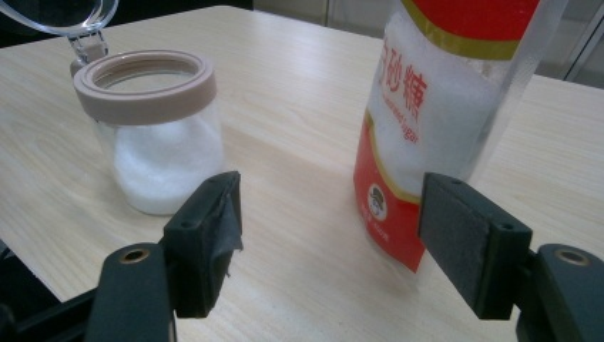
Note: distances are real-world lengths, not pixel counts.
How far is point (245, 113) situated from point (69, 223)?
19.1 cm

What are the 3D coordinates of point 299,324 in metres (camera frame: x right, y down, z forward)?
(-0.001, 0.082, 0.166)

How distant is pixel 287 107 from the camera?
13.96 inches

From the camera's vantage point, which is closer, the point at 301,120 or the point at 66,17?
the point at 66,17

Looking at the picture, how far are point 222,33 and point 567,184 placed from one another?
548mm

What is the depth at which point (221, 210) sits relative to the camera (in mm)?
82

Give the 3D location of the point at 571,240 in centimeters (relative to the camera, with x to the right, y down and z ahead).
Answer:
(19.2, 4.9, 21.8)

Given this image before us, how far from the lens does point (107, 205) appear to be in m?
0.23

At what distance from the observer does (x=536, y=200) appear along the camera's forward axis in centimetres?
24.9

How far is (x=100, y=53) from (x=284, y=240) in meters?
0.17

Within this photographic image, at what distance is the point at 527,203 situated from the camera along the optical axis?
0.25 meters

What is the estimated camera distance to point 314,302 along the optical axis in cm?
17.6

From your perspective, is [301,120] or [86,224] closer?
[86,224]

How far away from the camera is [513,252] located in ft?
0.22

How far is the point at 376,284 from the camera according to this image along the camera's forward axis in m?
0.19

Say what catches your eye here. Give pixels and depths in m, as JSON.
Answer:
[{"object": "jar", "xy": [153, 134], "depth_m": 0.181}]

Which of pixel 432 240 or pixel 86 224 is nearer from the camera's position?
pixel 432 240
